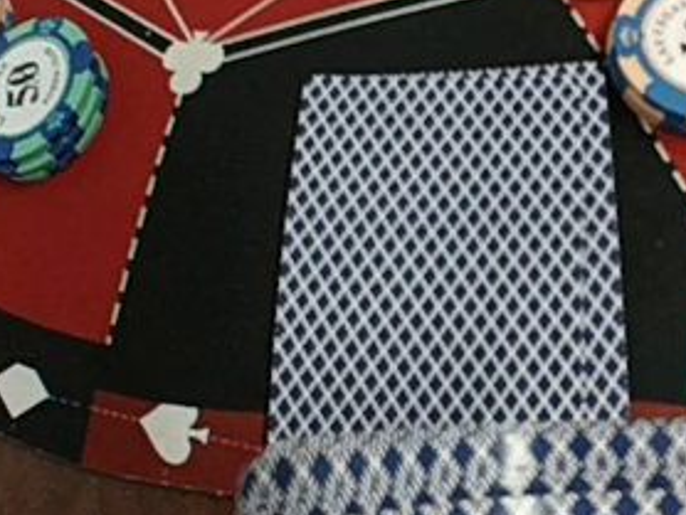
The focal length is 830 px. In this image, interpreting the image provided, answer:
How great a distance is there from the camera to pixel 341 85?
18.4 centimetres

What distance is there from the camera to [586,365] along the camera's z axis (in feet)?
0.498

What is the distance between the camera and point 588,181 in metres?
0.163

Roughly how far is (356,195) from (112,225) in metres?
0.060

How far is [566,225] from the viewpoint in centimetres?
16.2

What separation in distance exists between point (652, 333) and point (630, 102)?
0.049 meters

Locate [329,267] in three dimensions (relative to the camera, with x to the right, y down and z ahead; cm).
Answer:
(-0.3, 0.2, 17.1)

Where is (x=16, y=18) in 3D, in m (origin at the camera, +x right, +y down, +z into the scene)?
(-0.096, -0.066, 0.222)

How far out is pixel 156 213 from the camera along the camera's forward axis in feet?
0.623

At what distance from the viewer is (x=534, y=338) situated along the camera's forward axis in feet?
0.516

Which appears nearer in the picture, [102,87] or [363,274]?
[363,274]

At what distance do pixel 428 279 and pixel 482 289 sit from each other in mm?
12

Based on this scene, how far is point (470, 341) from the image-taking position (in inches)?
6.39

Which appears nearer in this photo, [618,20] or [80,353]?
[618,20]

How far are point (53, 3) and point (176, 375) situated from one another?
0.373 feet

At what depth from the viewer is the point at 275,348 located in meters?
0.168

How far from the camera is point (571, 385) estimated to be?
5.97 inches

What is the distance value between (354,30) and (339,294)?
6.4cm

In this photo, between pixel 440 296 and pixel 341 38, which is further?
pixel 341 38

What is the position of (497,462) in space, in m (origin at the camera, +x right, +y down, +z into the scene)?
(0.013, 0.018, 0.070)
